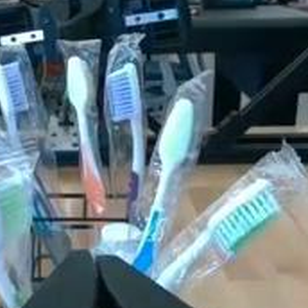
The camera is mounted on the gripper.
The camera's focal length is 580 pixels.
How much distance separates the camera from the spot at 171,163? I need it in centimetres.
29.9 centimetres
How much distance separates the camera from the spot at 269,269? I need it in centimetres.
55.5 centimetres
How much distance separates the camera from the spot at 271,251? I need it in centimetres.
59.2 centimetres
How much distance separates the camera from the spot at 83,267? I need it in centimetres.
9.8 centimetres
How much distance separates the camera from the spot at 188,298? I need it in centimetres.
49.6 centimetres
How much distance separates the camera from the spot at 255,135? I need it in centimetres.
91.1 centimetres
